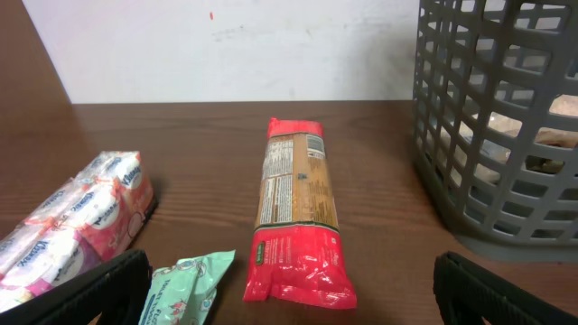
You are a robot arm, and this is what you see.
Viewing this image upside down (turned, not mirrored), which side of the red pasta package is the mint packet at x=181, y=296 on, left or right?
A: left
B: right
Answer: B
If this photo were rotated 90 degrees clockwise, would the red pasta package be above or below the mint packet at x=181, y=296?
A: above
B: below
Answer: B
